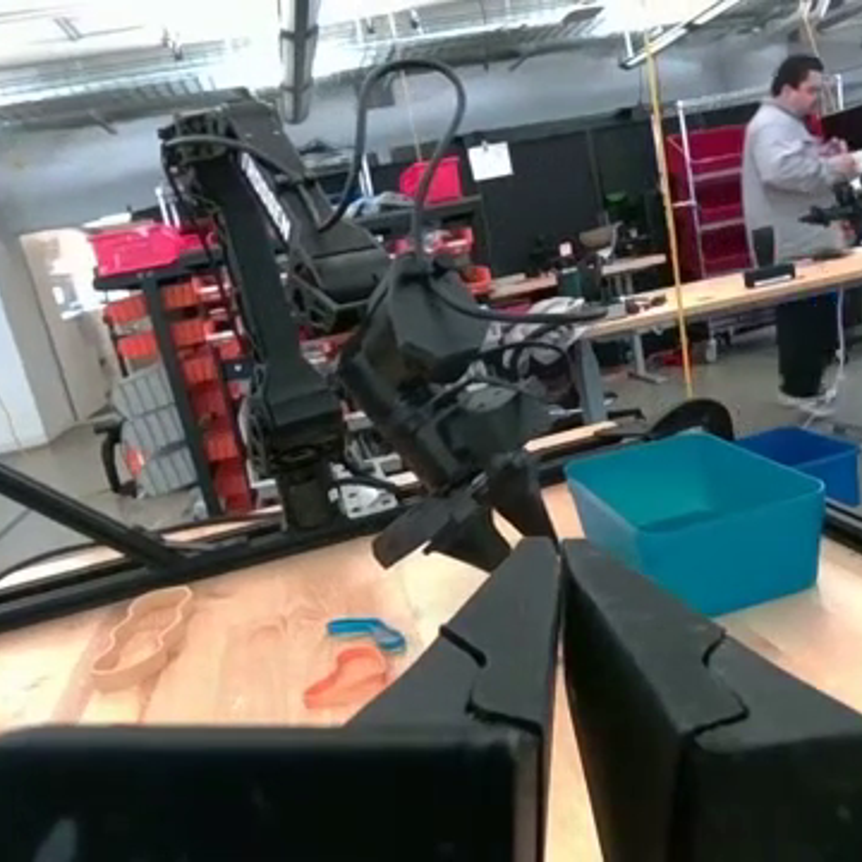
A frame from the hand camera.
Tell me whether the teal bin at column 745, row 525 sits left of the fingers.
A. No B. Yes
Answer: A. No
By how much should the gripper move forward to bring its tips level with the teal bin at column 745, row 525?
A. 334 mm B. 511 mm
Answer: A. 334 mm
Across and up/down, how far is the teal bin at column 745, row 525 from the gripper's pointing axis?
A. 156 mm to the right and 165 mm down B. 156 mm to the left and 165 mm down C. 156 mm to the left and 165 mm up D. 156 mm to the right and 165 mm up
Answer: A. 156 mm to the right and 165 mm down
